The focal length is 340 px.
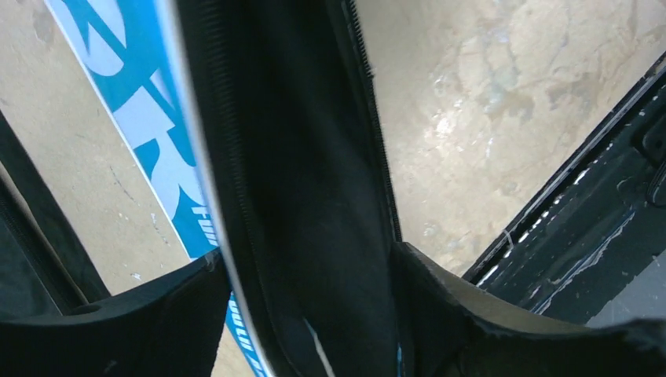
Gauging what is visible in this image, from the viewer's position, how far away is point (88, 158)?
0.248 metres

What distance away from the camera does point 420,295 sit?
113mm

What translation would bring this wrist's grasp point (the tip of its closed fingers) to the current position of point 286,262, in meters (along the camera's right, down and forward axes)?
(-0.016, 0.007, 0.006)

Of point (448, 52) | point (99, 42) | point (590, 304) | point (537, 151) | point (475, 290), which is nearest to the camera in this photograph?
point (475, 290)

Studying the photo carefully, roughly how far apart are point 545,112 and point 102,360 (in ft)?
1.020

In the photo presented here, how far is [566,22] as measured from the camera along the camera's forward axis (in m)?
0.254

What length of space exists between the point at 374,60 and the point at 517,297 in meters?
0.244

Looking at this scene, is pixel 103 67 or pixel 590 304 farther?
pixel 590 304

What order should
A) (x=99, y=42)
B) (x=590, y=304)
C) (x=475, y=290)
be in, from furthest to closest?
(x=590, y=304) > (x=99, y=42) > (x=475, y=290)

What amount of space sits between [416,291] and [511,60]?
8.75 inches

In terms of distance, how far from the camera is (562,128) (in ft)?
0.899

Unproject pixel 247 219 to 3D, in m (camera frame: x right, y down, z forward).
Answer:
(-0.035, 0.011, 0.132)

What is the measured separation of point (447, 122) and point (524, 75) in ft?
0.228

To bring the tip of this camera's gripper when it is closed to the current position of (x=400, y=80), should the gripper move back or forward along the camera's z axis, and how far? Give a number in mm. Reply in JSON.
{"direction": "forward", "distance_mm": 107}

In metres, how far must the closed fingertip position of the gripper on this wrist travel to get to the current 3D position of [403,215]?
0.147

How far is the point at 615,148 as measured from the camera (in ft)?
0.910

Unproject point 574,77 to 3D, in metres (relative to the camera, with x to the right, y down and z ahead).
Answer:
(0.187, -0.091, 0.264)

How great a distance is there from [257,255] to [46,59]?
224 millimetres

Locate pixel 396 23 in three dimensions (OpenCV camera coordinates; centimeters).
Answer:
(4.2, -12.3, 24.4)

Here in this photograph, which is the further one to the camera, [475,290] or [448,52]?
[448,52]

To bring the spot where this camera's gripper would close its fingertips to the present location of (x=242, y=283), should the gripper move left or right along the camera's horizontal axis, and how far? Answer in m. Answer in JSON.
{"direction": "left", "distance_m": 0.030}

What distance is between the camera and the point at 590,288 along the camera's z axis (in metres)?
0.304

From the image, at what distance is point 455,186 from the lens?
27.9 centimetres

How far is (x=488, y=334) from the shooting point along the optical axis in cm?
6.4

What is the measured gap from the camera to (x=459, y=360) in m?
0.079

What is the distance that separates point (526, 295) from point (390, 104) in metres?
0.213

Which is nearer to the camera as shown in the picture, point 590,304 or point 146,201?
point 146,201
